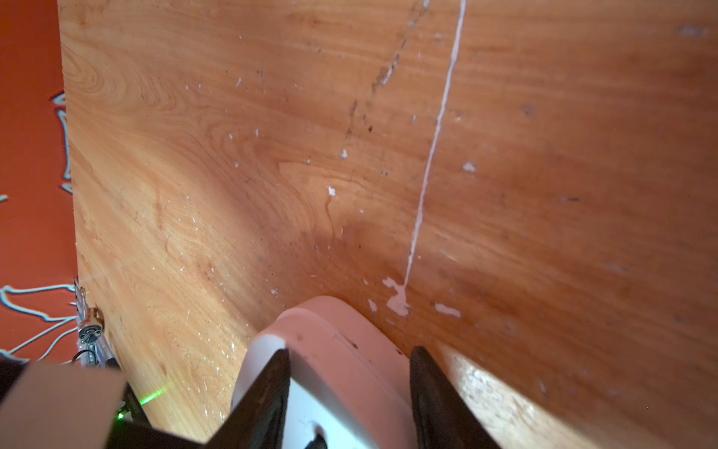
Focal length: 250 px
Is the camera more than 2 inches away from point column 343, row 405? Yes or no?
Yes.
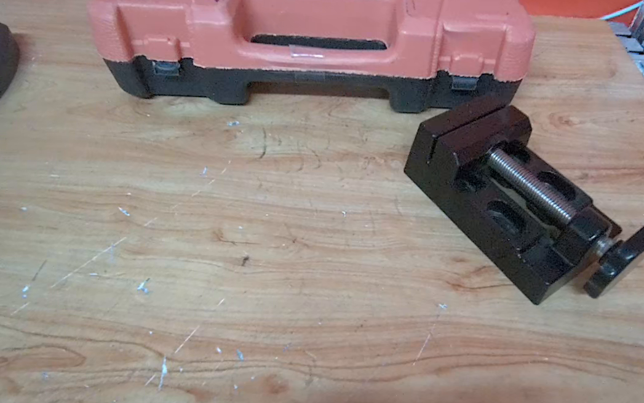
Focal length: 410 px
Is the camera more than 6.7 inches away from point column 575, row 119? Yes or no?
Yes.
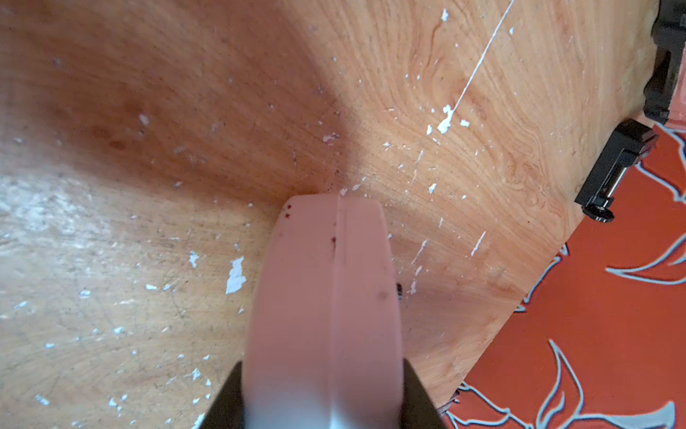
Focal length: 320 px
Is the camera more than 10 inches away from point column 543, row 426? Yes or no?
Yes.
